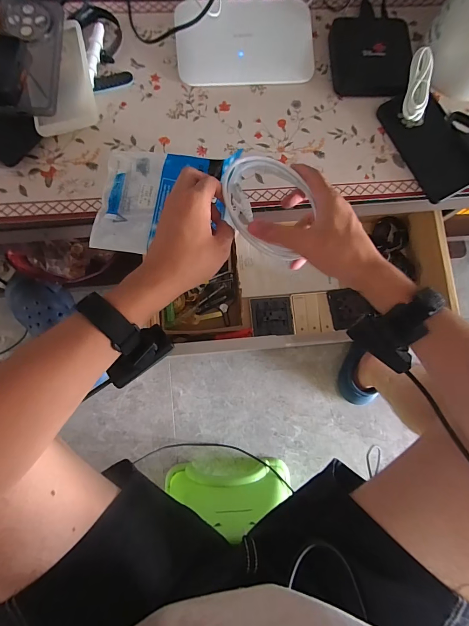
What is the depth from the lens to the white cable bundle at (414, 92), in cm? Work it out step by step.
Opposite edges: (427, 46), (409, 128)
Actual span parallel to the image plane ≈ 11.8 cm
Span in the image = √((427 - 409)² + (128 - 46)²) = 84 px
Focal length ≈ 310 px
Distance from the camera = focal length × actual span / span in the image = 310 × 11.8 / 84 = 43.5 cm
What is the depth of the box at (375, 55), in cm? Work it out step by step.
Opposite edges: (368, 2), (368, 97)
Actual span parallel to the image plane ≈ 14.1 cm
Span in the image = 97 - 2 = 95 px
Distance from the camera = focal length × actual span / span in the image = 310 × 14.1 / 95 = 46.0 cm
